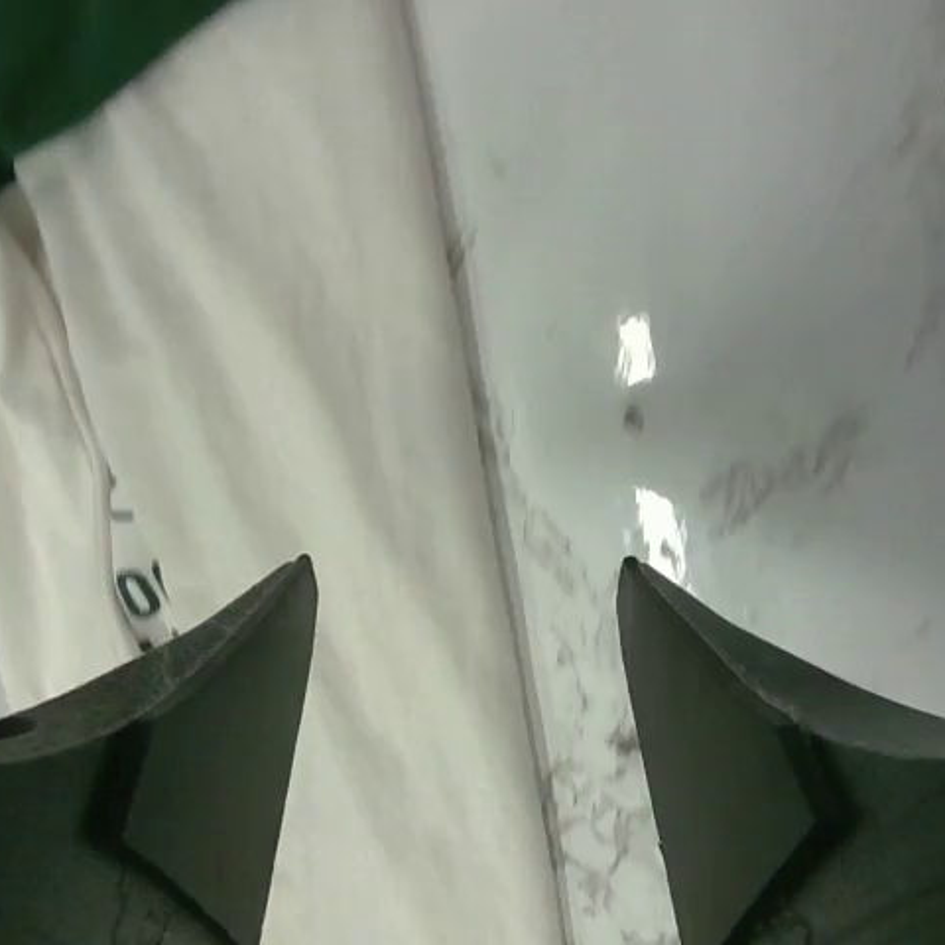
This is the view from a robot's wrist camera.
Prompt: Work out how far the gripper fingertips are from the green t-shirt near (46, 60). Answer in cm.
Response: About 18.4cm

